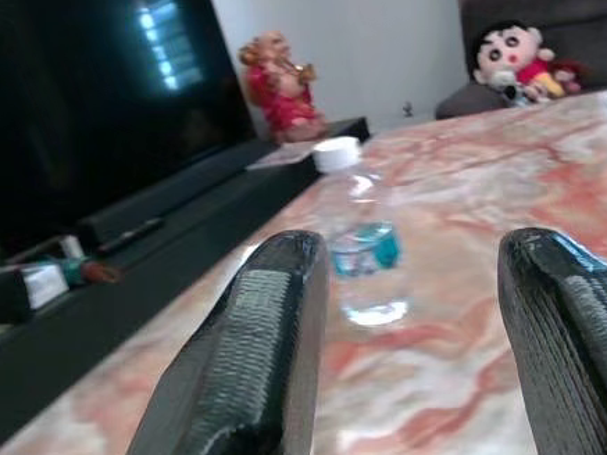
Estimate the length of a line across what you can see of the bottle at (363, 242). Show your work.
Real size ≈ 13.9 cm
Endpoints: (339, 139), (382, 323)
Size in pixels = sqrt((382 - 339)^2 + (323 - 139)^2) = 189 px
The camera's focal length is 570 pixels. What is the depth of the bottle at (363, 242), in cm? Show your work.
Depth = focal length * real size / size in pixels = 570 * 13.9 / 189 = 41.9 cm
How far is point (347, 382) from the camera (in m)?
0.367
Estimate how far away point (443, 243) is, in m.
0.531
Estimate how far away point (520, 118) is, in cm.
92.1
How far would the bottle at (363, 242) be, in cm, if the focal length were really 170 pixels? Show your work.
Depth = focal length * real size / size in pixels = 170 * 13.9 / 189 = 12.5 cm
